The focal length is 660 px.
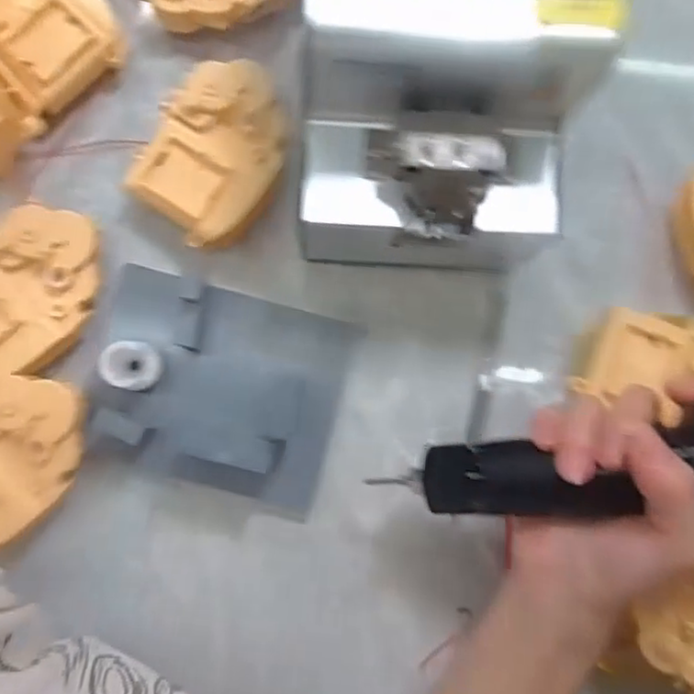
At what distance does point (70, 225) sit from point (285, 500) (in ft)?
0.627

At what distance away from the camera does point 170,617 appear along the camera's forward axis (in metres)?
0.366

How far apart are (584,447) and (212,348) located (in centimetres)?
20.3

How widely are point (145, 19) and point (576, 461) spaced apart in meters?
0.354

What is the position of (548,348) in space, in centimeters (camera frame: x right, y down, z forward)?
(11.9, 0.1, 39.1)

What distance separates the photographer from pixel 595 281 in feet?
1.311

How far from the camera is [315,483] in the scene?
38.1 cm

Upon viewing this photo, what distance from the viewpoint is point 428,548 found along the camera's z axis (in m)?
0.383

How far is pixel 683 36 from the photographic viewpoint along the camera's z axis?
0.433 meters

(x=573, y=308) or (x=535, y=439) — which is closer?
(x=535, y=439)

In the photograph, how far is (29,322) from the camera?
1.145 feet

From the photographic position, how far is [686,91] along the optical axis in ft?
1.336

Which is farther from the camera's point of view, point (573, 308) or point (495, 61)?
point (573, 308)

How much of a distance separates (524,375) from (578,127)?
159mm

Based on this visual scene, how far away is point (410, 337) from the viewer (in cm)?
39.0

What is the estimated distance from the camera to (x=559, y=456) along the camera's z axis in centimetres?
28.2

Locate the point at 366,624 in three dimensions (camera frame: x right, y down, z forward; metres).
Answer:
(0.011, 0.154, 0.374)

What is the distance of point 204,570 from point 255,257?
178mm

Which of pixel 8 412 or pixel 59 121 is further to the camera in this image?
pixel 59 121

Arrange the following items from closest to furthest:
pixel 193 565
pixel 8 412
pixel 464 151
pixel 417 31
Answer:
pixel 417 31
pixel 464 151
pixel 8 412
pixel 193 565

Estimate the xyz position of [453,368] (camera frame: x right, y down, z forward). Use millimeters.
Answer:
(63, 13, 389)

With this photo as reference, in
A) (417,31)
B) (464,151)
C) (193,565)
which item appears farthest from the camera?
(193,565)

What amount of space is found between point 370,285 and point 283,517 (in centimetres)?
14.2
